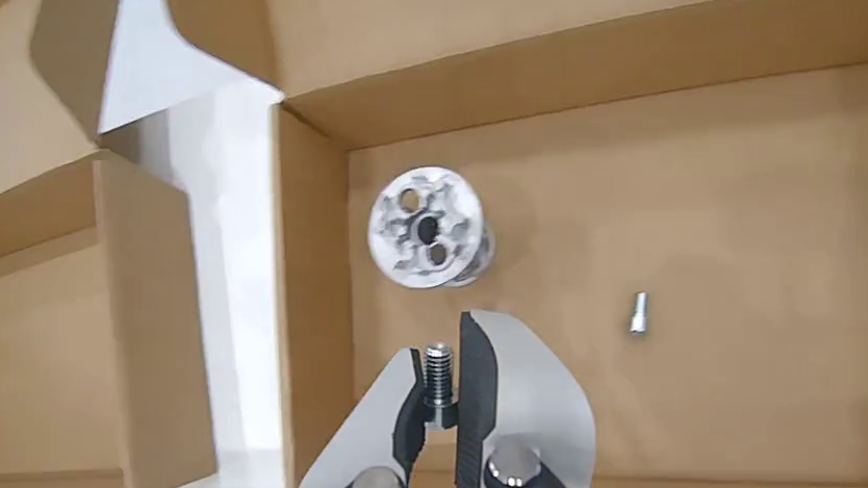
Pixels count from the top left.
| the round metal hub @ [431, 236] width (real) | 59 mm. |
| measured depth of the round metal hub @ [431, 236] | 243 mm. |
